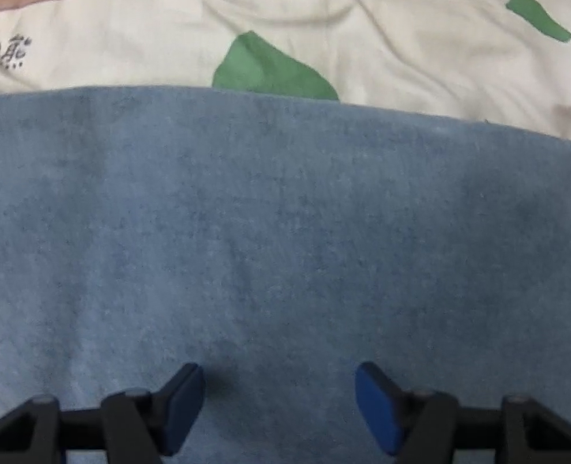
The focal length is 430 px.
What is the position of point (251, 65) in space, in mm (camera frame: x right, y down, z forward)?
(-17, -88, 215)

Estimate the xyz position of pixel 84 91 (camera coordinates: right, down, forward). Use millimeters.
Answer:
(-102, -74, 195)

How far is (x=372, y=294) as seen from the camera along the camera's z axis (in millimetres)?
182

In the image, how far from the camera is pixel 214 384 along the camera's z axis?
172mm

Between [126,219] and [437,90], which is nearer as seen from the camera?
[126,219]

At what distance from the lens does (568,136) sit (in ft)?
0.728

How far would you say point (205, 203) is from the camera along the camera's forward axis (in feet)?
0.608

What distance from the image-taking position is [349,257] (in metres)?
0.184

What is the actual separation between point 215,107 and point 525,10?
23.7cm

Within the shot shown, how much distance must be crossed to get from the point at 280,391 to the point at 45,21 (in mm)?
253

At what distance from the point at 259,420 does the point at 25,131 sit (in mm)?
183

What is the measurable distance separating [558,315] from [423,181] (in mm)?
102

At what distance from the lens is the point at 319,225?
18.5cm

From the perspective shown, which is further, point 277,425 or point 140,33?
point 140,33

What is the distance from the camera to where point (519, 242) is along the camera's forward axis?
19.2cm

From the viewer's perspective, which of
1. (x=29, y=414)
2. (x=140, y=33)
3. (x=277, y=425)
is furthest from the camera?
(x=140, y=33)

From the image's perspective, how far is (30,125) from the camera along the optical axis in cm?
18.8

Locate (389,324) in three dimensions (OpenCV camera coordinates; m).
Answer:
(0.046, 0.040, 0.181)

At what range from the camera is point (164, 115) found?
194mm

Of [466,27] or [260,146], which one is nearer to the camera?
[260,146]

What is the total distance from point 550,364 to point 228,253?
0.569 ft

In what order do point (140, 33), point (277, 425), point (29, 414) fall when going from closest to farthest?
1. point (29, 414)
2. point (277, 425)
3. point (140, 33)
